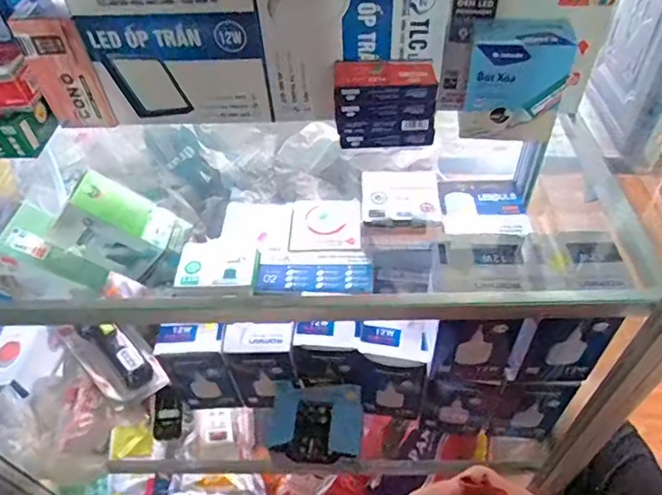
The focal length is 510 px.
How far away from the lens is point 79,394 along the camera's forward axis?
68.9 centimetres

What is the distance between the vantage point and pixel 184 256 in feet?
2.320

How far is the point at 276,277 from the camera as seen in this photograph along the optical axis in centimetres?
70.0

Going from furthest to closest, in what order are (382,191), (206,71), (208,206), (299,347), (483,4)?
(208,206) > (382,191) > (299,347) > (206,71) > (483,4)

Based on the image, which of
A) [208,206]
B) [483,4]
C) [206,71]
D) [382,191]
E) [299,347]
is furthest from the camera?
[208,206]

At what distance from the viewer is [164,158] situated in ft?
4.392

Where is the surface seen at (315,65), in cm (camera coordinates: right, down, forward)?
(-1.6, -19.2, 53.1)

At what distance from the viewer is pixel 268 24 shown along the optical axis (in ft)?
1.625

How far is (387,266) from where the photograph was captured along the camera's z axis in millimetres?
720

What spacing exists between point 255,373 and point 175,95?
0.358 meters

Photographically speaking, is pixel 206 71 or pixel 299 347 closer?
pixel 206 71

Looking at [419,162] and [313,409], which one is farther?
[419,162]

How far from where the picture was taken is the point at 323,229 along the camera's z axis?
2.456ft

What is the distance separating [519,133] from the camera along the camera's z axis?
52.1 centimetres

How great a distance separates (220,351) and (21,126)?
1.086 feet

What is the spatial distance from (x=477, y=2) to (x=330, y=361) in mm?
442

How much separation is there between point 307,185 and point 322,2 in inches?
36.20

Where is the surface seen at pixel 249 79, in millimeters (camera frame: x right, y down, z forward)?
(-88, -182, 546)

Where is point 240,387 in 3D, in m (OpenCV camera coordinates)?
(-0.123, 0.190, 0.693)

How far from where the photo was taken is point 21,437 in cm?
67.6

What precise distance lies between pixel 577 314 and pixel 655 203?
1118mm

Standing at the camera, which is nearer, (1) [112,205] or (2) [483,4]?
(2) [483,4]

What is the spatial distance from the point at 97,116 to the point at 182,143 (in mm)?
785
